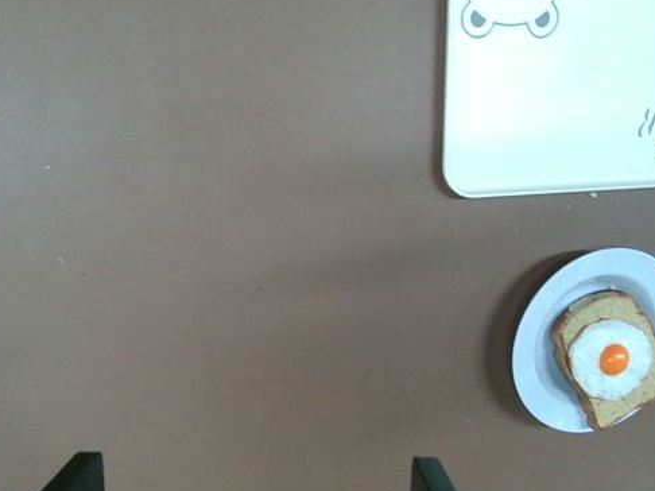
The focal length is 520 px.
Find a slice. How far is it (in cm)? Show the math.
Position in the image: (608, 393)
Opposite edges: (581, 300), (639, 407)
Size in the image = sqrt((639 - 581)^2 + (407 - 300)^2) = 122 px
True size: about 14.2 cm
Depth = focal length * true size / size in the image = 520 * 14.2 / 122 = 60.5 cm
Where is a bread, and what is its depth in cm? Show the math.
Position in the image: (605, 305)
Opposite edges: (581, 300), (638, 407)
Size in the image = sqrt((638 - 581)^2 + (407 - 300)^2) = 121 px
True size: about 14.2 cm
Depth = focal length * true size / size in the image = 520 * 14.2 / 121 = 61.0 cm
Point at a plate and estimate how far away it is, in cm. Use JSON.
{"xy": [632, 271], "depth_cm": 56.8}
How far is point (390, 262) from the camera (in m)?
0.549
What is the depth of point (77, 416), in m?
0.529
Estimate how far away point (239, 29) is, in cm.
46.9
